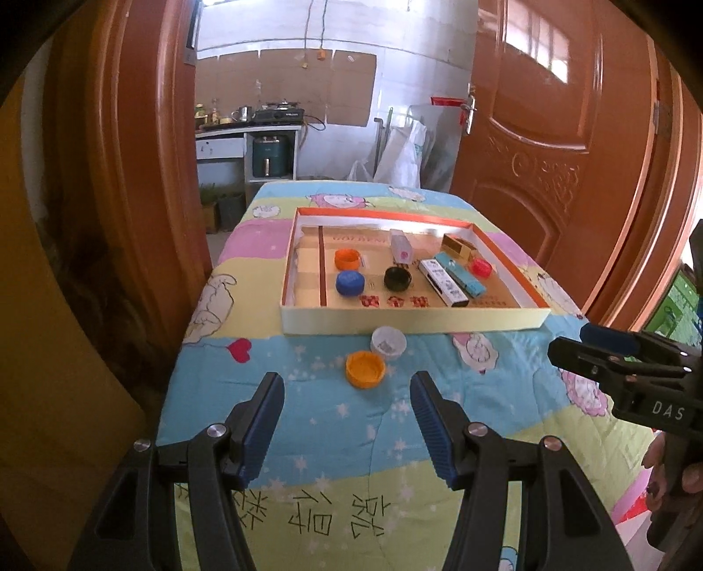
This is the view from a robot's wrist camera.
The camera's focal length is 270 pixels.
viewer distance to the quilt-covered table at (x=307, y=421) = 17 centimetres
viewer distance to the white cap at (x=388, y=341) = 23 centimetres
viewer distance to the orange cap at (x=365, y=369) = 20 centimetres
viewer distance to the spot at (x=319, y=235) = 38 centimetres
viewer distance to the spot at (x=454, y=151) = 138 centimetres
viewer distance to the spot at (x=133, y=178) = 13 centimetres
